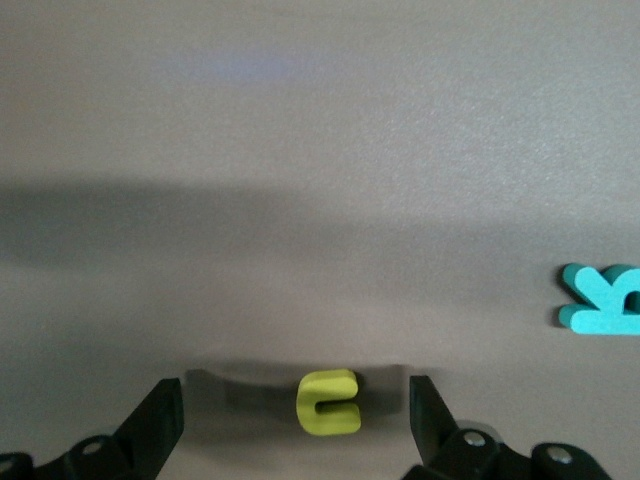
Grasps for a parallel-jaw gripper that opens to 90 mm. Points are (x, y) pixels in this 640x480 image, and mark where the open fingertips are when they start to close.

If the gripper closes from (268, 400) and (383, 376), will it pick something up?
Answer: Yes

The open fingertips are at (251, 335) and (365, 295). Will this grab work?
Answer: No

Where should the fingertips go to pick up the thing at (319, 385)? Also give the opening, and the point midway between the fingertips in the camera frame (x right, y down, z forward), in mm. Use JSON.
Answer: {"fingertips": [[325, 342], [327, 454]], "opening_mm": 48, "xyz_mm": [2, 63, 153]}

